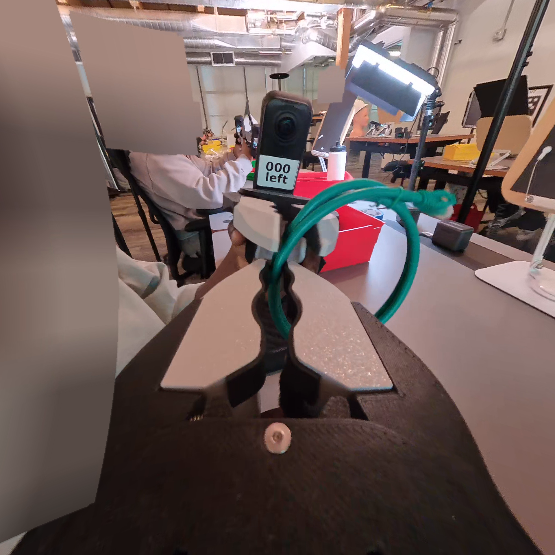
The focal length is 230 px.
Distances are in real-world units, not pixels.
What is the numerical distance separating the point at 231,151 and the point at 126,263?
962 mm

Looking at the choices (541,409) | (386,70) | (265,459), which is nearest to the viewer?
(265,459)

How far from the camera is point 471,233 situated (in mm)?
580

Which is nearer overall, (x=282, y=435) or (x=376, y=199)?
(x=282, y=435)

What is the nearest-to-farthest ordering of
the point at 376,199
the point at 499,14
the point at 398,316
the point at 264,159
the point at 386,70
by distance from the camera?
the point at 376,199 → the point at 264,159 → the point at 398,316 → the point at 386,70 → the point at 499,14

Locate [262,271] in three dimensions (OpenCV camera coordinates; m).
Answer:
(-0.008, -0.003, 0.115)

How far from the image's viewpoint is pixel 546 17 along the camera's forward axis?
3.21 meters

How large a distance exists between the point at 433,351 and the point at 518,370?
10.1 cm

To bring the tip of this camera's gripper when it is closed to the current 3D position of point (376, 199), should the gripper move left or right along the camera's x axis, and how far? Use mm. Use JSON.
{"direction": "right", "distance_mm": 52}

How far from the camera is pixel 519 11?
3414 millimetres

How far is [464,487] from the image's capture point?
4.6 cm

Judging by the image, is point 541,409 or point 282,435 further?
point 541,409

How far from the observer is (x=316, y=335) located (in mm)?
80

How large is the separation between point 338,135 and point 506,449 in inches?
48.21

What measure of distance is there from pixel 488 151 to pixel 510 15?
14.929ft

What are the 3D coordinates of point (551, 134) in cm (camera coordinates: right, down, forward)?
(48.9, -25.5, 41.5)

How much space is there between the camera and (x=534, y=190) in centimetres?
42.8

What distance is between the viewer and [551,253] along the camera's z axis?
1.70m

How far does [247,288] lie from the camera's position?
0.10 metres

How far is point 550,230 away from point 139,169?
1.22m

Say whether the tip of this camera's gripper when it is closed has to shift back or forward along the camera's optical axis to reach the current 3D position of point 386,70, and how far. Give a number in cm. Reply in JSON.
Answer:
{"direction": "forward", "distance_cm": 57.9}

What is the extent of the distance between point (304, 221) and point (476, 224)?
280.6 centimetres

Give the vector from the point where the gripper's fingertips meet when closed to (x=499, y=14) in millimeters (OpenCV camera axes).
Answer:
(3446, -4080, 3476)

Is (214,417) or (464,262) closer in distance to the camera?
(214,417)

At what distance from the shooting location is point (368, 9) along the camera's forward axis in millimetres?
3955

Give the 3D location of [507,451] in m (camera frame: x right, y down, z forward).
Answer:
(0.238, 0.180, 0.241)

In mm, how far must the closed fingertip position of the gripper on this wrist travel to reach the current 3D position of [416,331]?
344
